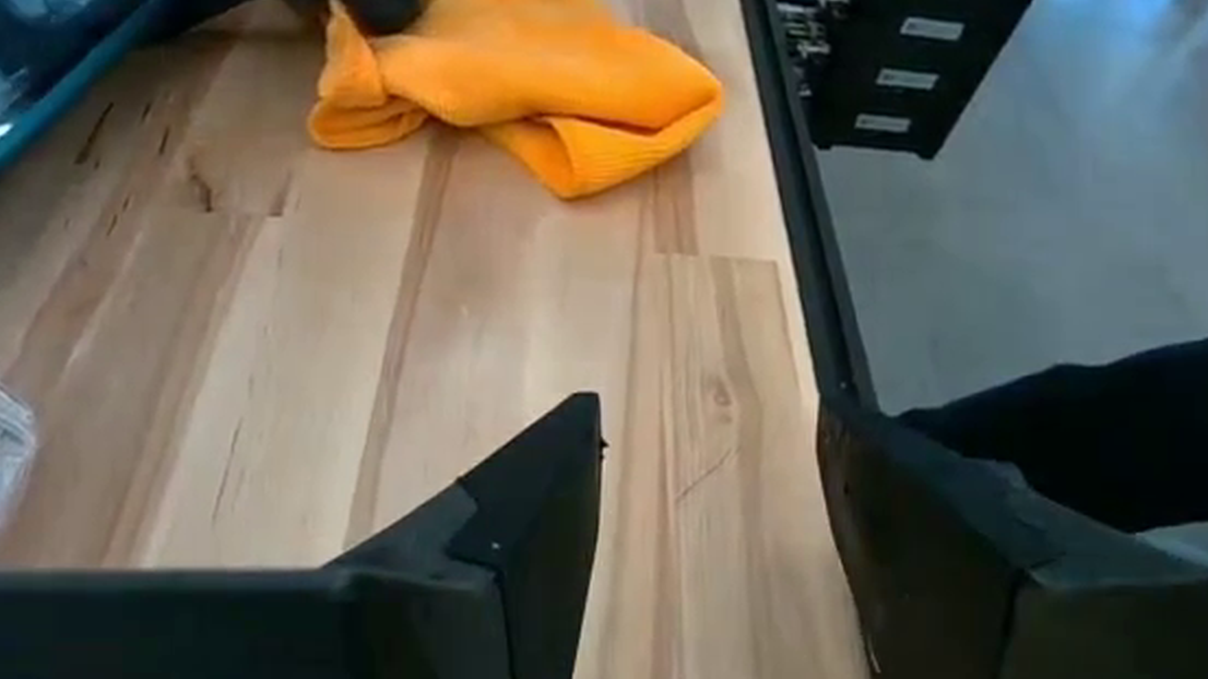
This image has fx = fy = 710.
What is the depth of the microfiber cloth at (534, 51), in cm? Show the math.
Real size ≈ 15.5 cm
Opposite edges: (334, 8), (722, 92)
Apparent size = √((722 − 334)² + (92 − 8)²) = 397 px
Distance from the camera = focal length × real size ÷ apparent size = 710 × 15.5 ÷ 397 = 27.7 cm
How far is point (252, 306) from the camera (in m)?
0.23
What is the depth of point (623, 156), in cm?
26.9
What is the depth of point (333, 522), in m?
0.19
